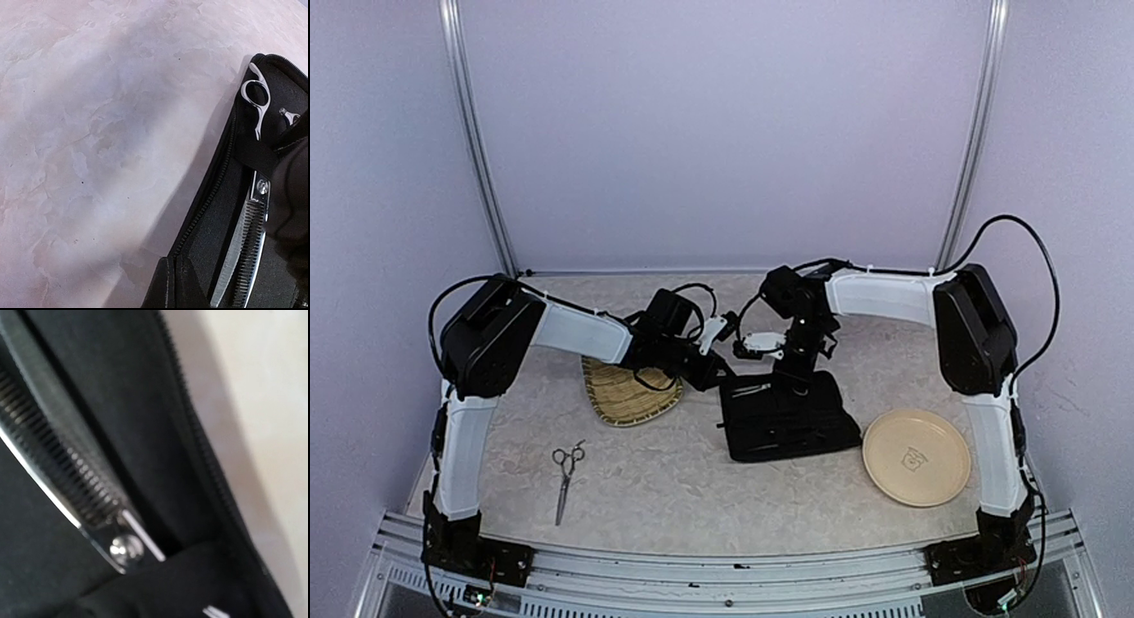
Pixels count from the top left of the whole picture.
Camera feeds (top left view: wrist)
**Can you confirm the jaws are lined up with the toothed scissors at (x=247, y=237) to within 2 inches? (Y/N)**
Y

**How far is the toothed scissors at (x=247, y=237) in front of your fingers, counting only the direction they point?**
0.020 meters forward.

